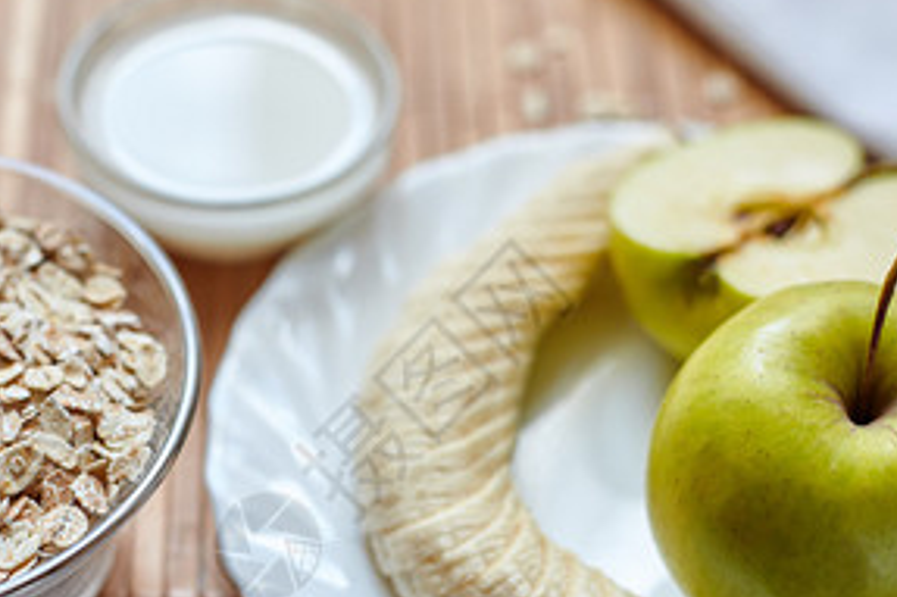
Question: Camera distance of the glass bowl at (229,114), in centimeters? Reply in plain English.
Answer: Looks like 55.1 cm.

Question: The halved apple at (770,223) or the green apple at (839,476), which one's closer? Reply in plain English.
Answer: The green apple.

